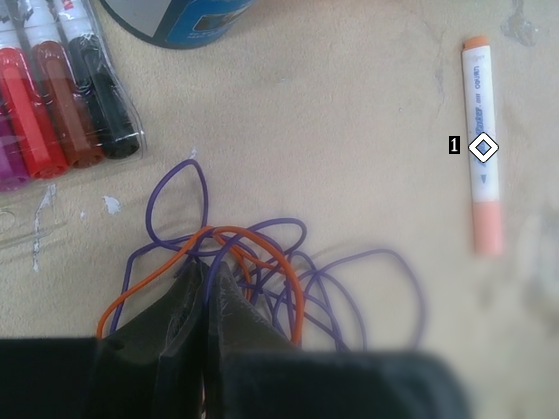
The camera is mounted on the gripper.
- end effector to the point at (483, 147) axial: 9cm
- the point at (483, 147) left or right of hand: right
